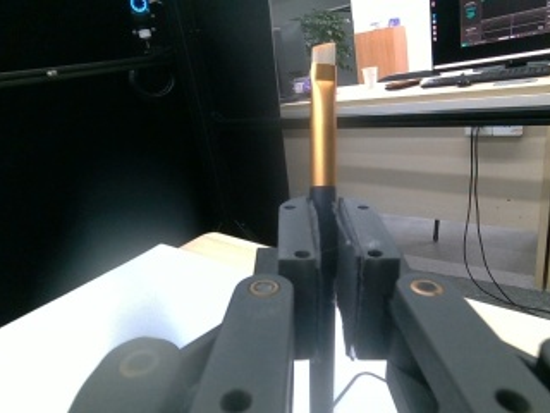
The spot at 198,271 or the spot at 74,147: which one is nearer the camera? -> the spot at 198,271
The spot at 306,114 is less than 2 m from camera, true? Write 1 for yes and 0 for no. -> 1
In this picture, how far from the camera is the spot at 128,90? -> 1.46 m
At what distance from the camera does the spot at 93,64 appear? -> 1.35 m
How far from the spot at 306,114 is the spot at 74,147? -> 0.81 m
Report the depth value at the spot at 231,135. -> 1.53 m
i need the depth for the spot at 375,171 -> 1.56 m
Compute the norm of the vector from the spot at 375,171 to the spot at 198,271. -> 1.18 m
